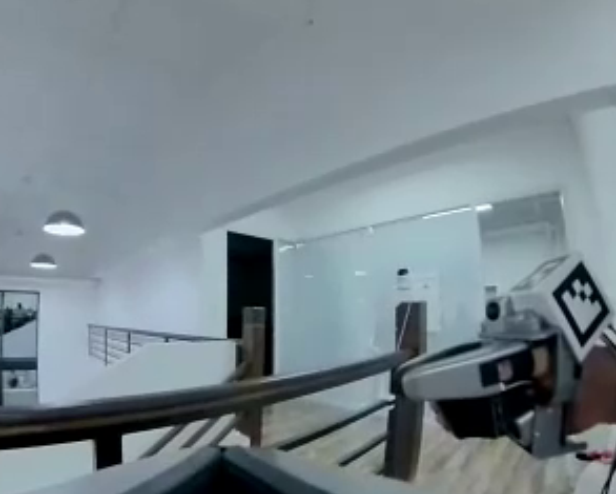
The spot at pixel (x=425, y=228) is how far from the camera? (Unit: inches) 155.3
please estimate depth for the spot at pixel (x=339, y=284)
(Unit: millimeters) 4434
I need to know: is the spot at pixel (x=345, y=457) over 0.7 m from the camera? Yes.
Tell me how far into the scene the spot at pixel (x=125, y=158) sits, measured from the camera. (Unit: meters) 3.793
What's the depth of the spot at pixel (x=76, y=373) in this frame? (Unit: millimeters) 4975
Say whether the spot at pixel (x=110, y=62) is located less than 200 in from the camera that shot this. Yes.
